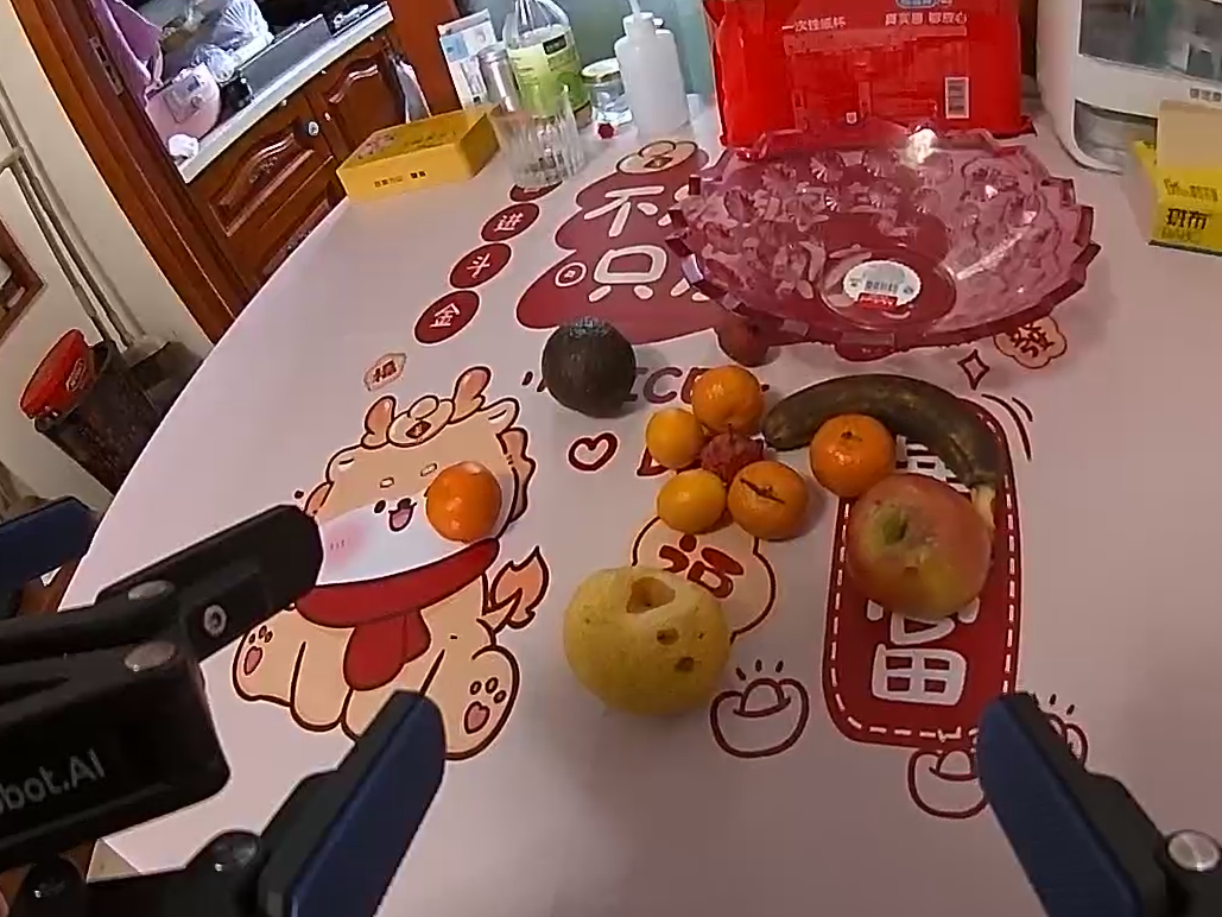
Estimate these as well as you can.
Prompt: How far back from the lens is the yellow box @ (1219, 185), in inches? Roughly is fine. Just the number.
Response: 17

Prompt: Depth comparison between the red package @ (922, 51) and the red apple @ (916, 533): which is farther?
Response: red package

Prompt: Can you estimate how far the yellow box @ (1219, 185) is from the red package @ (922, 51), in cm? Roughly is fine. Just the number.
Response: 28

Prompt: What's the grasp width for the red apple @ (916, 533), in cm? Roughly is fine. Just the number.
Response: 7

